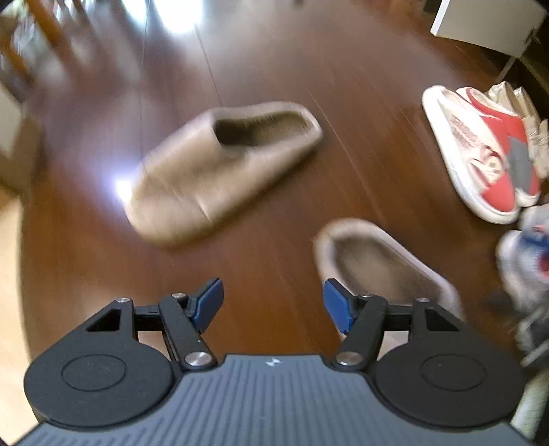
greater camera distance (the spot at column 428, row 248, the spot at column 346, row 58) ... The spot at column 346, row 58
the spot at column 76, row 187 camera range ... 13.8 in
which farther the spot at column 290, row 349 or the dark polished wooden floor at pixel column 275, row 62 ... The dark polished wooden floor at pixel column 275, row 62
